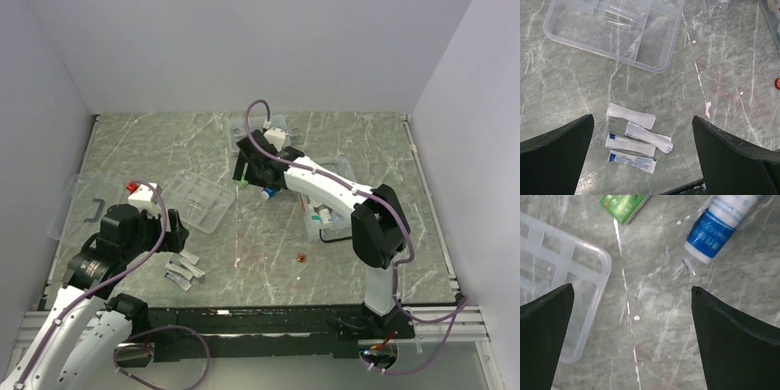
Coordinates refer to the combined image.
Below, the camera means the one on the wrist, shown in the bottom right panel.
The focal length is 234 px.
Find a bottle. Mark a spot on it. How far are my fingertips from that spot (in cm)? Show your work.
Where the fingertips would meet: at (630, 290), depth ≈ 14.9 cm
Bottle: at (725, 214), depth ≈ 19.9 cm
Forward = object depth - fingertip depth = 19.9 - 14.9 = 5.0 cm
Right of the fingertips ≈ 7.9 cm
Down from the fingertips ≈ -5.9 cm
Distance = √(forward² + right² + down²) = √(5.0² + 7.9² + (-5.9)²) = 11.1 cm
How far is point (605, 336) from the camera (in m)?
0.30
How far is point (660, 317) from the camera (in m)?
0.27
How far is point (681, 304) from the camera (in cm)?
26.0
